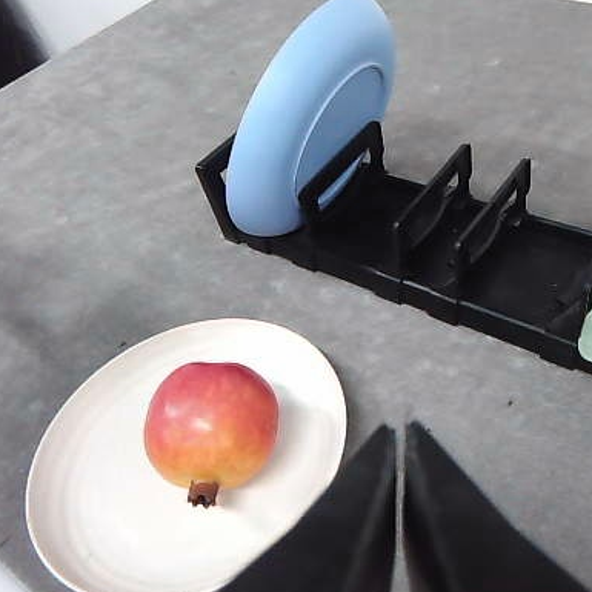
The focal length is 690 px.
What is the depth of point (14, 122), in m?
0.794
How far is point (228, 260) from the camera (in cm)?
58.9
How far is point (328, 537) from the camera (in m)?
0.084
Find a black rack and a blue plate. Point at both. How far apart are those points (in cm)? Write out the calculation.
Black rack: pixel (502, 271), depth ≈ 52.9 cm
Blue plate: pixel (325, 83), depth ≈ 46.1 cm
Offset across the image ≈ 17.7 cm
Depth offset = 52.9 - 46.1 = 6.8 cm
Straight-line distance = √(offset across the image² + depth offset²) = √(17.7² + 6.8²) = 19.0 cm
